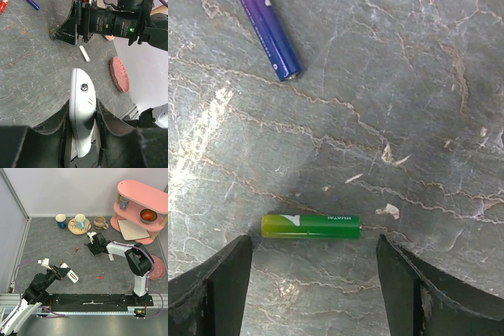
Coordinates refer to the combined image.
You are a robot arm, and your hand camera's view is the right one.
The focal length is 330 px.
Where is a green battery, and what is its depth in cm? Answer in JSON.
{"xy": [310, 227], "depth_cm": 14.4}
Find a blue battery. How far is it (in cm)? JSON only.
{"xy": [271, 38], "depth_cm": 12.4}
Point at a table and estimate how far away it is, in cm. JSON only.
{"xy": [487, 109], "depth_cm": 13.8}
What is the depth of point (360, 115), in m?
0.139
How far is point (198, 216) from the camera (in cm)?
15.0
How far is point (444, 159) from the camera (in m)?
0.143
